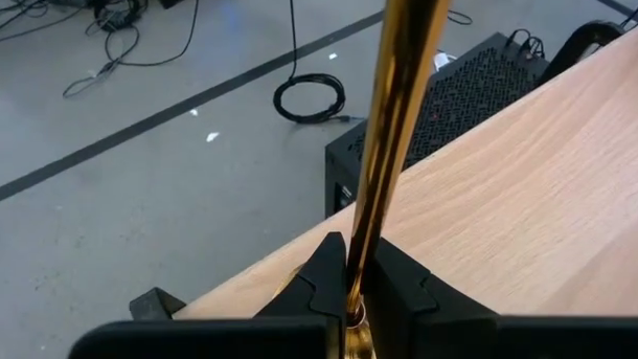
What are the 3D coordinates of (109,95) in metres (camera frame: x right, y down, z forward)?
(-0.987, -0.393, 1.580)

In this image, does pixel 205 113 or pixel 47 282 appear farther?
pixel 205 113

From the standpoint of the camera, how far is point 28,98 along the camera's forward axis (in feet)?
5.200

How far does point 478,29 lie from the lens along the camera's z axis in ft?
5.760

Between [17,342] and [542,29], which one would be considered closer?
[17,342]

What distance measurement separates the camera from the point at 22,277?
115.3cm

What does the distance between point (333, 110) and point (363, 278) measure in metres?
1.363

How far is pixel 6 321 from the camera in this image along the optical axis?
108.3cm

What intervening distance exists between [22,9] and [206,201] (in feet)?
5.850

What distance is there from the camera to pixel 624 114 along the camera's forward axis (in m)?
0.201

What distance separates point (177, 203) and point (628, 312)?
4.356 feet

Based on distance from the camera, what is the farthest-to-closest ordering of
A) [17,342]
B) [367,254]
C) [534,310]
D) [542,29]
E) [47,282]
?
1. [542,29]
2. [47,282]
3. [17,342]
4. [534,310]
5. [367,254]

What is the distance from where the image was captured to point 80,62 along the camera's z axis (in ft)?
5.601

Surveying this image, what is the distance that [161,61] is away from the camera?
169.2 centimetres

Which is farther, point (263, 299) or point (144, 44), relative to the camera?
point (144, 44)

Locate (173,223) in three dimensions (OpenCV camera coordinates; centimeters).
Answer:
(-54.2, 16.4, 124.8)

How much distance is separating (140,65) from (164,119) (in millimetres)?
412

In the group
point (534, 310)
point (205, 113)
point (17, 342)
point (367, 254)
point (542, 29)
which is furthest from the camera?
point (542, 29)

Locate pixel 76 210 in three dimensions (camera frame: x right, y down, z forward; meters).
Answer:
(-0.930, 0.121, 1.280)

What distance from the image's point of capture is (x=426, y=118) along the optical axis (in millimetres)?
745

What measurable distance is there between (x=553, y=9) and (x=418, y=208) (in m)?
2.258

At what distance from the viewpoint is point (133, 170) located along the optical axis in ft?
4.491

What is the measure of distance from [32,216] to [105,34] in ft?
3.519
